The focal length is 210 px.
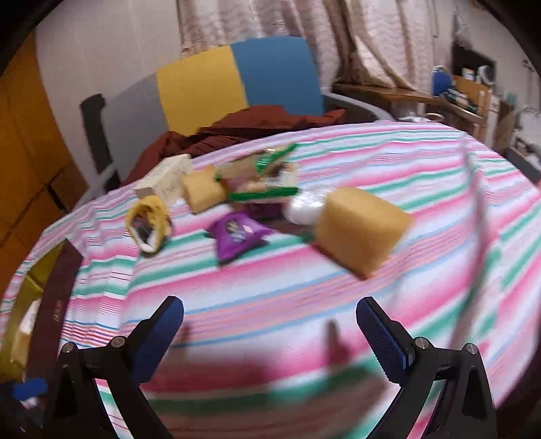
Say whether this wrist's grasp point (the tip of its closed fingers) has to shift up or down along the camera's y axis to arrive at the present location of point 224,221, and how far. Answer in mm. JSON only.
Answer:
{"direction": "up", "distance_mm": 51}

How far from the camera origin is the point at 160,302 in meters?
0.171

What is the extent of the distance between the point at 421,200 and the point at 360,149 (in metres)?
0.159

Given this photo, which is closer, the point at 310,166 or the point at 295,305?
the point at 295,305

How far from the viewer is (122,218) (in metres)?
0.304

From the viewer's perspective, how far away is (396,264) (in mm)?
157

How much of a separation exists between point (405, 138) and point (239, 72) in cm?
76.3

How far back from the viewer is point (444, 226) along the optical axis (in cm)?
17.1

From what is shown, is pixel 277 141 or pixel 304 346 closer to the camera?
pixel 304 346

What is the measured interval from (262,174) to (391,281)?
5.76 inches

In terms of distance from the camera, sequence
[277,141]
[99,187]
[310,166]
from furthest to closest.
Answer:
[99,187] → [277,141] → [310,166]

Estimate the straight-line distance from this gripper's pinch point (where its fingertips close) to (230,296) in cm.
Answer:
5.2

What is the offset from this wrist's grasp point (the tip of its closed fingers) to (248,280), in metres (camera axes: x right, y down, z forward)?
(-0.019, 0.002, 0.047)

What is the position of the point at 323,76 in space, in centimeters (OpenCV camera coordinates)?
(29.7, -87.0, 85.2)

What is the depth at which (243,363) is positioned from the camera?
124 mm

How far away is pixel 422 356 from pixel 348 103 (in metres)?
0.871

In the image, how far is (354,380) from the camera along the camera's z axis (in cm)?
10.1

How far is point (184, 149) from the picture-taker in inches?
21.84

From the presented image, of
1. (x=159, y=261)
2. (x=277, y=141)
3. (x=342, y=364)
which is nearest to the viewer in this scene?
(x=342, y=364)

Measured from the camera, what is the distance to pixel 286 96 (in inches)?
31.17

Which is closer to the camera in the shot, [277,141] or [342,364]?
[342,364]

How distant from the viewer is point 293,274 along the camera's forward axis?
0.173 m

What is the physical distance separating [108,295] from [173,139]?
528 millimetres

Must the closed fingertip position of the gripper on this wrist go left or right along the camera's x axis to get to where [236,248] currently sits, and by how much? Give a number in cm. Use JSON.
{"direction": "left", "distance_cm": 3.0}

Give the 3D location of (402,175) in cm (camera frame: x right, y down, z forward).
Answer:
(19.4, -9.0, 24.9)

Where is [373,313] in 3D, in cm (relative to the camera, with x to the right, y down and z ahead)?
(5.0, 3.7, 8.6)

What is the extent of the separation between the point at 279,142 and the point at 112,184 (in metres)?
0.940
